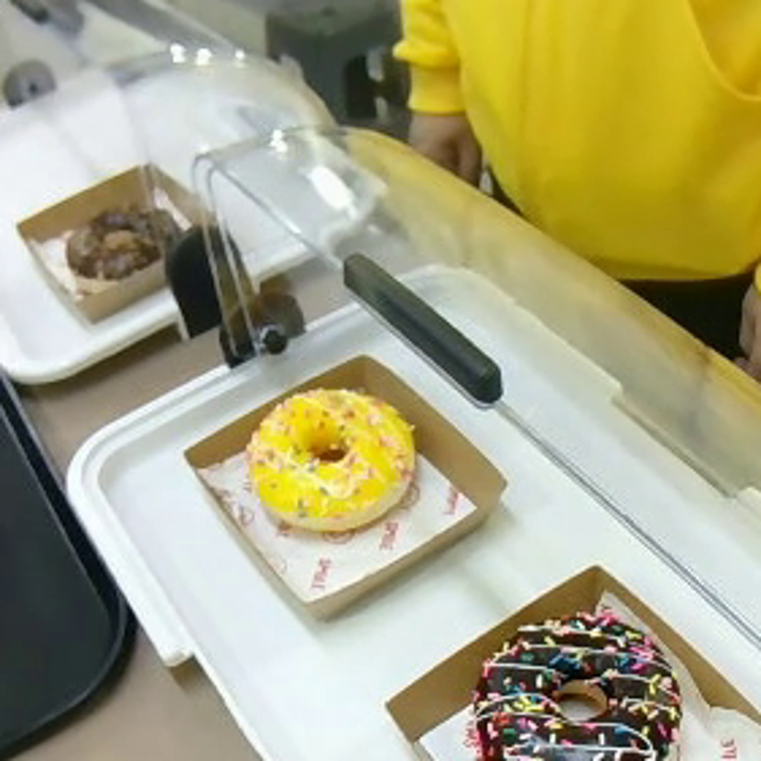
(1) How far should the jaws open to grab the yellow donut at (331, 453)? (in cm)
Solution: approximately 9.6 centimeters
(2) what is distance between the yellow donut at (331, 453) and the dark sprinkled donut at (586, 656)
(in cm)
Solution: approximately 20.0 centimeters
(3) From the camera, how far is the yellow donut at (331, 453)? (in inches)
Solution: approximately 22.6 inches
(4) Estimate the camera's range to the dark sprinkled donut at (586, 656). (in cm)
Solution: approximately 45.7 centimeters
